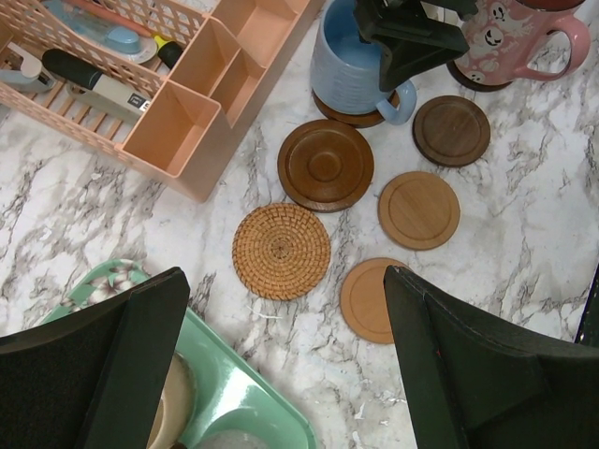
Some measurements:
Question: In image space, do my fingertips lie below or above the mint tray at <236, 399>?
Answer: Above

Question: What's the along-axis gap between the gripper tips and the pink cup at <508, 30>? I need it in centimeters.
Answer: 29 centimeters

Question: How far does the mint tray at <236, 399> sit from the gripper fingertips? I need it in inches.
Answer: 11 inches

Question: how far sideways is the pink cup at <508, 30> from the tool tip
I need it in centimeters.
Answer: Right by 21 centimeters

